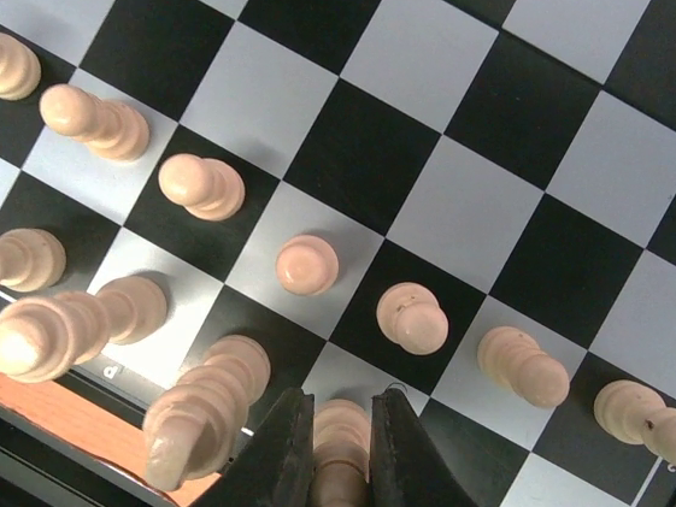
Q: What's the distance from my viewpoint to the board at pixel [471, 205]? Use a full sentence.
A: The camera sees the board at pixel [471, 205] at a depth of 12.6 cm.
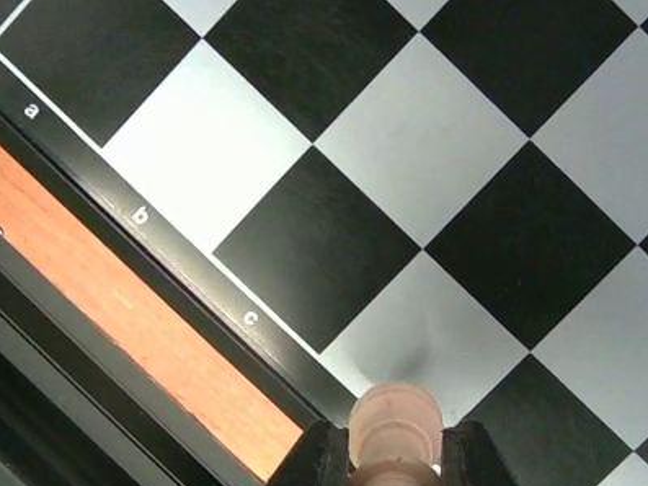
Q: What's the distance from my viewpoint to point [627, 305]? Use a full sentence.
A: The camera sees point [627, 305] at a depth of 12.8 cm.
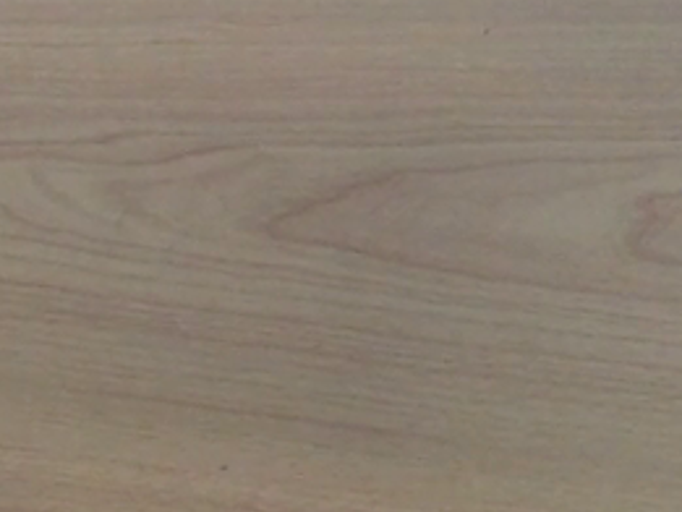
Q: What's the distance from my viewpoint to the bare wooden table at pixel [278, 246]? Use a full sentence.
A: The camera sees the bare wooden table at pixel [278, 246] at a depth of 31.2 cm.
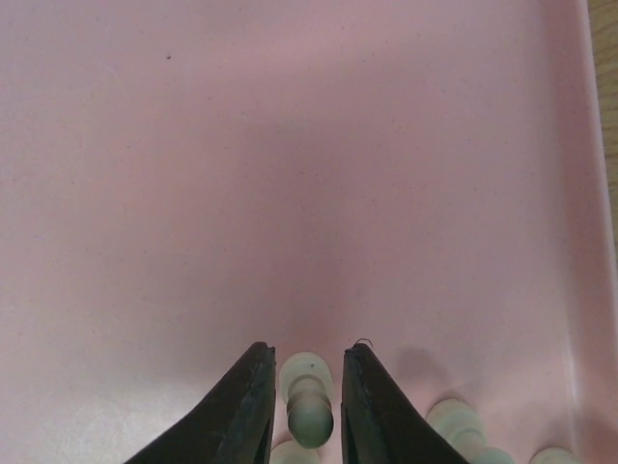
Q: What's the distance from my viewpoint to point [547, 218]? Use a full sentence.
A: The camera sees point [547, 218] at a depth of 11.4 cm.
